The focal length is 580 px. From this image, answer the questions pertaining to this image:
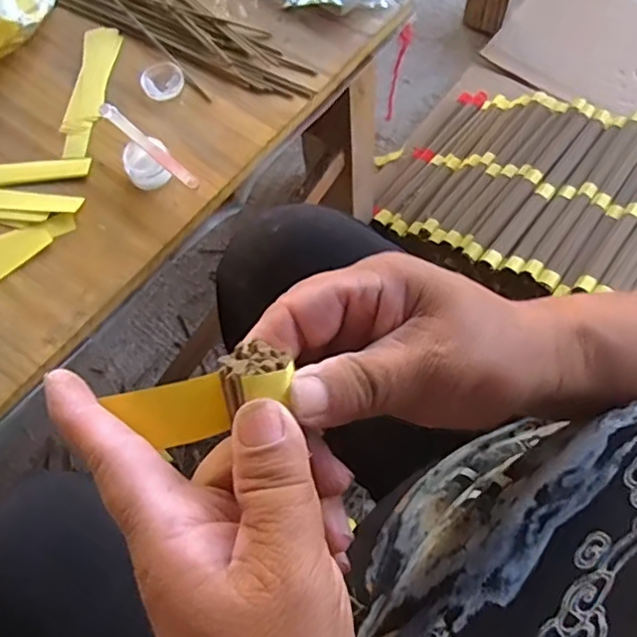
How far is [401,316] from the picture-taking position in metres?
0.200

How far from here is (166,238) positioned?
46.1 centimetres

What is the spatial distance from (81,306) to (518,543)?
1.157 ft

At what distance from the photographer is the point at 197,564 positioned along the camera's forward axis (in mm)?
157

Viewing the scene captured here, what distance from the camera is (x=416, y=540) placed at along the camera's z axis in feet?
1.057

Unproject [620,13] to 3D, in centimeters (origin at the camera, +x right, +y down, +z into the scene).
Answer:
(56.9, -57.5, 109.5)

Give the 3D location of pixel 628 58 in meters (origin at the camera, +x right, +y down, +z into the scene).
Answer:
(0.552, -0.463, 1.035)

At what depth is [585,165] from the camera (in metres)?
0.850

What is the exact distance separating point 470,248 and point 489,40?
54.6 centimetres

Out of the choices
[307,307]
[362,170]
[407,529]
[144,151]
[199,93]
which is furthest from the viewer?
[362,170]

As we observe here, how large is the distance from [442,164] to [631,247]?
303 mm

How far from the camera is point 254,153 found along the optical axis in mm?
491

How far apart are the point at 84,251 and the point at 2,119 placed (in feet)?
0.549

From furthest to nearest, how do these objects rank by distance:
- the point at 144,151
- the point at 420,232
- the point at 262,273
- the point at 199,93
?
the point at 420,232 → the point at 199,93 → the point at 144,151 → the point at 262,273

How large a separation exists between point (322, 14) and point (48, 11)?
263mm

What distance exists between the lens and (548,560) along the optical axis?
0.617 ft

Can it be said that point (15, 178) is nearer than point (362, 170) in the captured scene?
Yes

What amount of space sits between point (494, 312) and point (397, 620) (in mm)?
121

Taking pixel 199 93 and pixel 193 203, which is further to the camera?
pixel 199 93

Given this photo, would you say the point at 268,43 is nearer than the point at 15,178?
No

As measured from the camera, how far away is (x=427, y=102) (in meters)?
1.049

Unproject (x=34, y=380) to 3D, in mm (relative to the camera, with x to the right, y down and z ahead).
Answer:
(-204, 44, 418)

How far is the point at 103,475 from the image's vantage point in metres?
0.170
